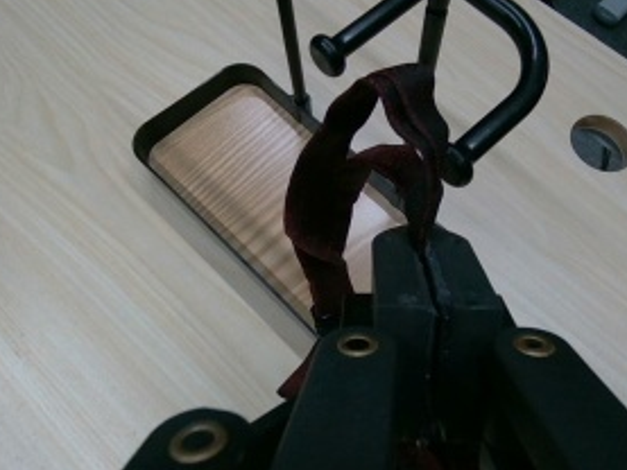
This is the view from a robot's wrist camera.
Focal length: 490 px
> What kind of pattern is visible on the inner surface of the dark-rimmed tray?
Wood-grain stripes
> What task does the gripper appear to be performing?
Handling a dark red strap near a stand
> how far is the surface at x=50, y=331 from the black rack at x=535, y=62 in real life
I need it in cm. Format: JSON
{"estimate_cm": 29.6}
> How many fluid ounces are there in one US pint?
16 fluid ounces
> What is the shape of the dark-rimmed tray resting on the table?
It is a rectangle with rounded corners.
> Tell me if the surface at x=286, y=37 is nearer to the camera than 46 centimetres. Format: JSON
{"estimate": true}
> Who's farther from the camera here, the surface at x=542, y=281 or the black rack at x=535, y=62? Format: JSON
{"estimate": "surface at x=542, y=281"}
> Which lies at a shorter distance from the camera: the surface at x=408, y=324 or the surface at x=50, y=331? Format: JSON
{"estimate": "surface at x=408, y=324"}
